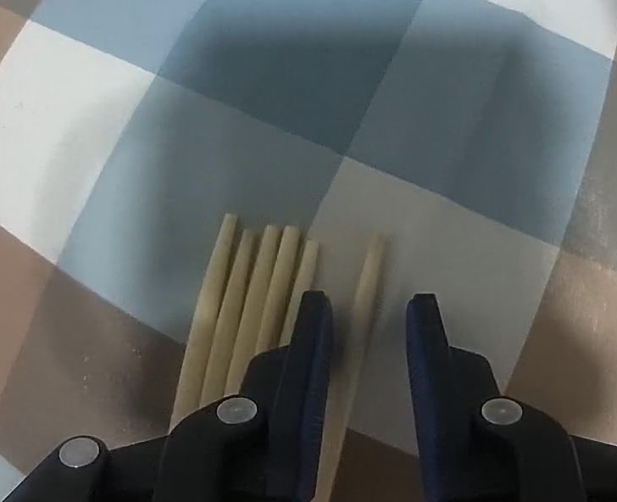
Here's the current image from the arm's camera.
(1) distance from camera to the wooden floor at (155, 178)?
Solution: Not in view.
